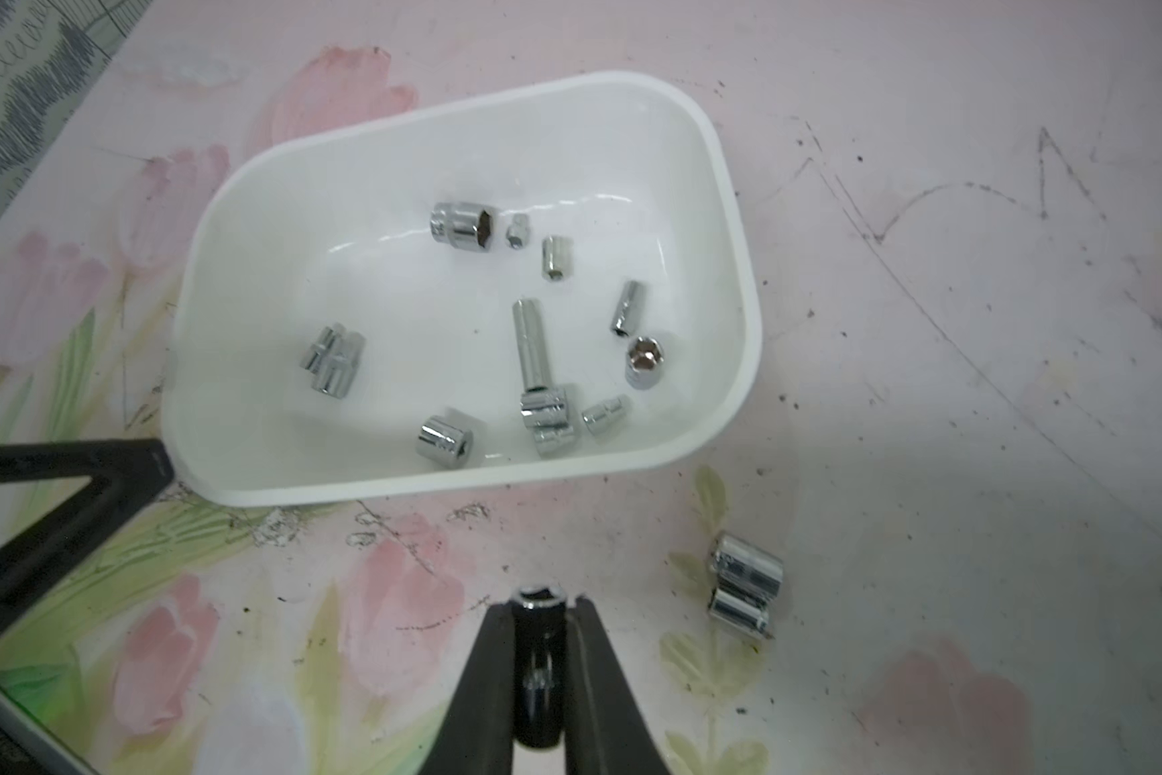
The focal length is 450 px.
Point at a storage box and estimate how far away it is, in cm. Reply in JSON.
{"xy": [419, 323], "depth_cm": 25.5}
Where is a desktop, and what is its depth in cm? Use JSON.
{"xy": [943, 323], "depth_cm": 20.8}
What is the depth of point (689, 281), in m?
0.225
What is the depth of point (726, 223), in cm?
17.1
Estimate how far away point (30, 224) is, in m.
0.344
